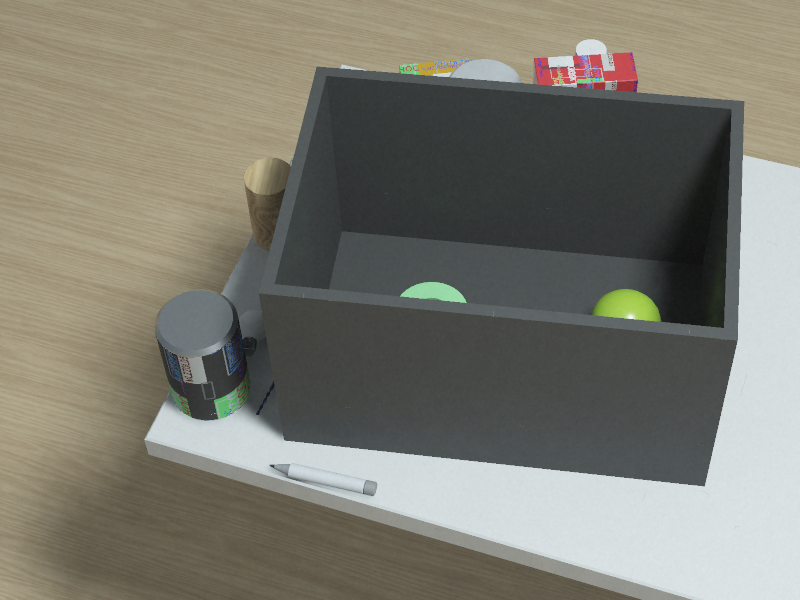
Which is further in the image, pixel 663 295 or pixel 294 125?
pixel 294 125

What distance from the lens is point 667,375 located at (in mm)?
1291

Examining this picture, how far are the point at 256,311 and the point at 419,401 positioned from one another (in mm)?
221

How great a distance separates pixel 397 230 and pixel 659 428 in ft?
1.216

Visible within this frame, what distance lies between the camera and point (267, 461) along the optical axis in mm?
1447

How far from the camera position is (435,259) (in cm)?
157.9

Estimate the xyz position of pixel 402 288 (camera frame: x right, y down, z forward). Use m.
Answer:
(0.002, -0.011, 1.558)

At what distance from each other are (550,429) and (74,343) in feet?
3.827

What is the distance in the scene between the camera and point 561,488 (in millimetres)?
1419

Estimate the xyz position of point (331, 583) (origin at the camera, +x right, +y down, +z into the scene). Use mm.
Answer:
(-91, 375, 2116)

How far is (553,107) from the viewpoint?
1422 millimetres

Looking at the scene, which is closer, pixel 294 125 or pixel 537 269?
pixel 537 269

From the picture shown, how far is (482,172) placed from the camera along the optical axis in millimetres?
1504

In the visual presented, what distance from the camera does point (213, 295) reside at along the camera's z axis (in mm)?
1425

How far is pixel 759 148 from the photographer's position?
100.77 inches

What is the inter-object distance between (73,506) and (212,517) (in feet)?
0.639
